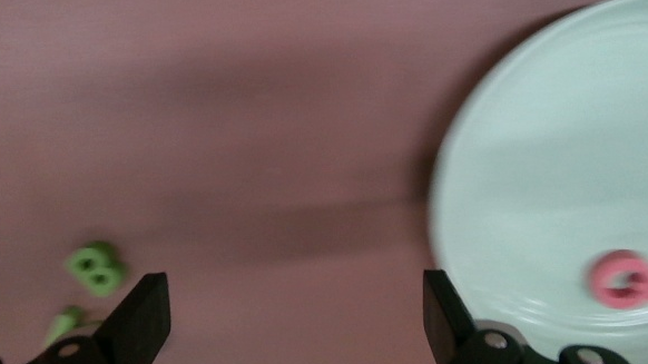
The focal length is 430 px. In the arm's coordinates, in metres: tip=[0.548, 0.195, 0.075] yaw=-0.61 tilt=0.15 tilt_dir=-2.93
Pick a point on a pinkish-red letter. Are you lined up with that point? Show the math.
Pinkish-red letter: pixel (628, 278)
Where the gripper would land: (318, 196)
Error right in the picture ≈ 0.169 m
Error up in the picture ≈ -0.041 m
Picture right, in the arm's axes = (cos(yaw), sin(yaw)) = (cos(-0.61), sin(-0.61)) = (0.820, -0.573)
Picture up, in the arm's axes = (-sin(yaw), cos(yaw)) = (0.573, 0.820)
Move = error right × picture right + error up × picture up = 0.169 × (0.820, -0.573) + (-0.041) × (0.573, 0.820) = (0.115, -0.130) m
Target = tip + move = (0.548, 0.195) + (0.115, -0.130) = (0.663, 0.065) m
Length of the move = √(0.115² + (-0.130)²) = 0.174 m
Lined up (within 0.02 m)? 0.174 ≥ 0.02, so no
